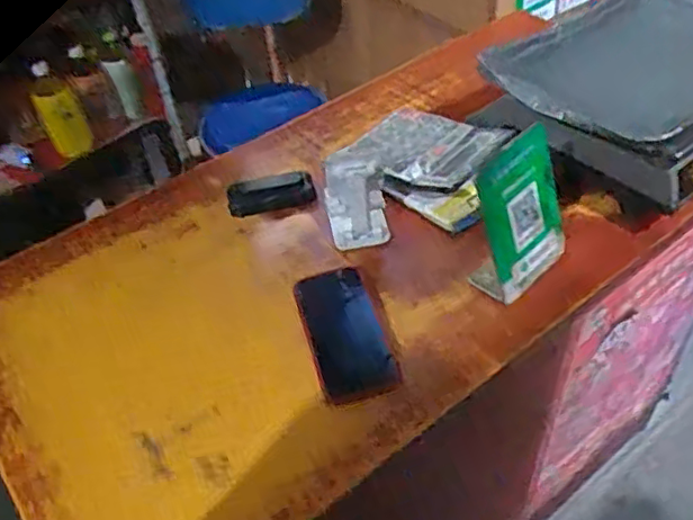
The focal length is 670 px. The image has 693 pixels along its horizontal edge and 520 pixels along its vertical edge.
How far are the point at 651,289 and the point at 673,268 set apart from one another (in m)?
0.044

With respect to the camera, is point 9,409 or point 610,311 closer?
point 9,409

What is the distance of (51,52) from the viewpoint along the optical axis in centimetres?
162.7

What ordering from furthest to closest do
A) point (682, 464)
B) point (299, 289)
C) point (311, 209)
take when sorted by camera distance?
point (682, 464), point (311, 209), point (299, 289)

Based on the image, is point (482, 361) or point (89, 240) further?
point (89, 240)

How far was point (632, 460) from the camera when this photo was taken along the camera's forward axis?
1.535 metres

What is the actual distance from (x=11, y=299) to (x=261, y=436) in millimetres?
387

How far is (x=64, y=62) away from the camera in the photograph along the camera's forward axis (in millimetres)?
1588

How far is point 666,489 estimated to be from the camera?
4.984ft

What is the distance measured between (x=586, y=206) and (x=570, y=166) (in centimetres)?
5.3

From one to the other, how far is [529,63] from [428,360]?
0.418 meters

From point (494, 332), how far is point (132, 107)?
4.841ft

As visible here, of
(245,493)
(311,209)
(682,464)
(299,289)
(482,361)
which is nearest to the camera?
(245,493)

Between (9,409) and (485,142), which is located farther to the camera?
(485,142)

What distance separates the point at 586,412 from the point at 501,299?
0.435 metres

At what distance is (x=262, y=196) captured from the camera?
85.6 cm

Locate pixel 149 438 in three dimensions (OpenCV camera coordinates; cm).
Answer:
(-18.6, 16.8, 62.8)

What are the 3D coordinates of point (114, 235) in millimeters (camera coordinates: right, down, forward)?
(-304, -32, 875)

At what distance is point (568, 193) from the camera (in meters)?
0.826

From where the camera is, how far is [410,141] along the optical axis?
2.908ft

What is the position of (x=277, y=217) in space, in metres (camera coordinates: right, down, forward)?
(-0.088, -0.054, 0.849)

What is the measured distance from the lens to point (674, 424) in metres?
1.582

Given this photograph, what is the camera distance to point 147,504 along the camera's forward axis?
1.943 ft
